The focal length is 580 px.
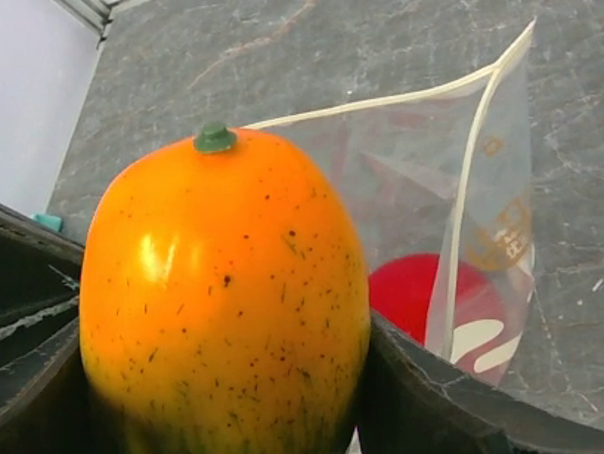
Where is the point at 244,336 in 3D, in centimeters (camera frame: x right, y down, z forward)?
(-0.9, 1.7, 9.0)

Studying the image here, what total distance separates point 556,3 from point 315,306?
1.300 ft

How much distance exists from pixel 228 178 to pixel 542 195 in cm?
31.5

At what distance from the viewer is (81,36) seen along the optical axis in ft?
2.616

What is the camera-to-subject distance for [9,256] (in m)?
0.136

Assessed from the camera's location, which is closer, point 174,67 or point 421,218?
point 421,218

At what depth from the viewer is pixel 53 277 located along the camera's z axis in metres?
0.144

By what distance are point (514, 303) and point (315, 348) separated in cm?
27.4

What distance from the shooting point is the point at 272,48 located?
1.823 feet

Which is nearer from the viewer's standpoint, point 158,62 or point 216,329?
point 216,329

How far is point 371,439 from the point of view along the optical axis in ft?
0.415

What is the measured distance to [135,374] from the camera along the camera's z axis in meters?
0.091

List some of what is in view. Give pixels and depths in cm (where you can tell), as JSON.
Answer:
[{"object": "mango", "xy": [225, 349], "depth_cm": 8.9}, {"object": "zipper", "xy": [465, 172]}]

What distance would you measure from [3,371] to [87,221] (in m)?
0.551

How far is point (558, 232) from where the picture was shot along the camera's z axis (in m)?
0.353

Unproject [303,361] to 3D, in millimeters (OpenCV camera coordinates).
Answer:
(0, 22, 95)

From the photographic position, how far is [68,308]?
146 mm

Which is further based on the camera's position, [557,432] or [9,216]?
[9,216]
